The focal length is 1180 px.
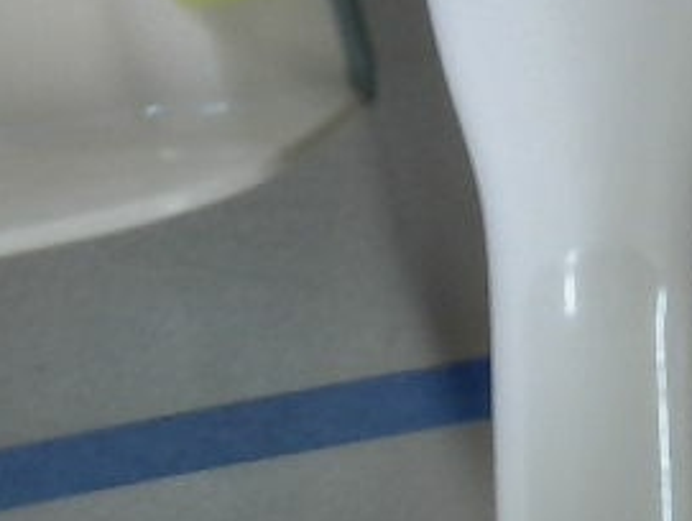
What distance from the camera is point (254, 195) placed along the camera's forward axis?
178 mm

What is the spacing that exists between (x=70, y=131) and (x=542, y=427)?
0.093m

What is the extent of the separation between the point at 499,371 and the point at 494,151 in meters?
0.023

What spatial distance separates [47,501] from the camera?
195 millimetres

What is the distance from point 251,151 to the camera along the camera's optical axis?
17.7cm

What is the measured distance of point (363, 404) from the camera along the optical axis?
184mm

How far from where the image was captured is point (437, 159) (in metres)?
0.173

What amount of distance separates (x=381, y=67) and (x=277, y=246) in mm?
31

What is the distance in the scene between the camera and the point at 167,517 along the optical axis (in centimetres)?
19.3

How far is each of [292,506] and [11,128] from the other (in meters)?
0.071

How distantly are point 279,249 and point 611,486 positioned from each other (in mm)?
78

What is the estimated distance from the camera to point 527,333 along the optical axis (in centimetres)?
11.9

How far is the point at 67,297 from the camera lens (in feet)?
0.611

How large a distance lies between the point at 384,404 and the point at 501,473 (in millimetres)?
61

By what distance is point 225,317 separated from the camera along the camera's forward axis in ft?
0.602

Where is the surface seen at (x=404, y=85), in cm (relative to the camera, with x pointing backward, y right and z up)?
(-17.2, 0.9, 2.5)

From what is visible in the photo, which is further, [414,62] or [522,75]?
[414,62]

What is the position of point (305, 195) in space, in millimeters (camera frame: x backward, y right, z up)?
(-177, -6, 9)

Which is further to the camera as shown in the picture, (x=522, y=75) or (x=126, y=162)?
(x=126, y=162)

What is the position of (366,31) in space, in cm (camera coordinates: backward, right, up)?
(-17.1, 0.3, 3.2)
